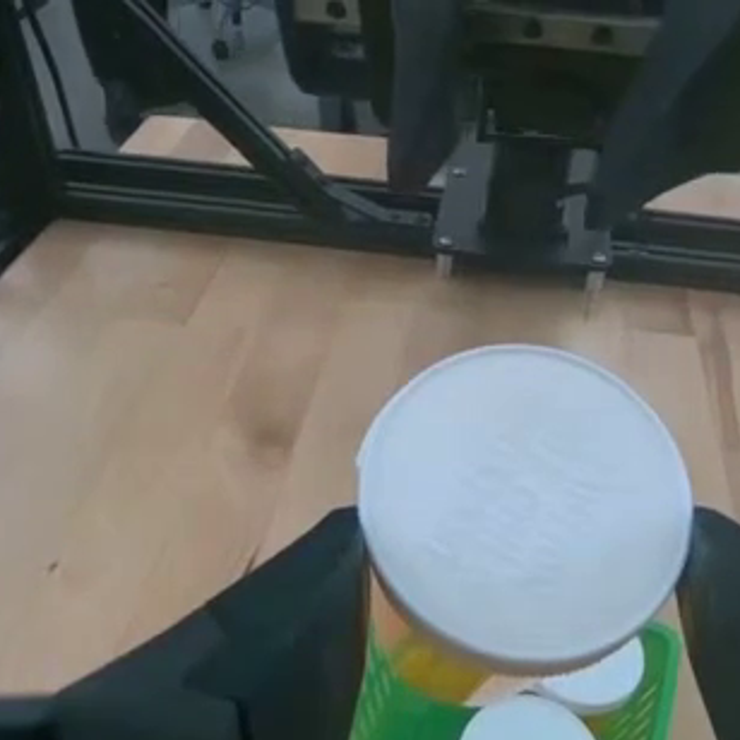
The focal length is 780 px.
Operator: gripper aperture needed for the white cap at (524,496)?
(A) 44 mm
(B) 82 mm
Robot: (A) 44 mm
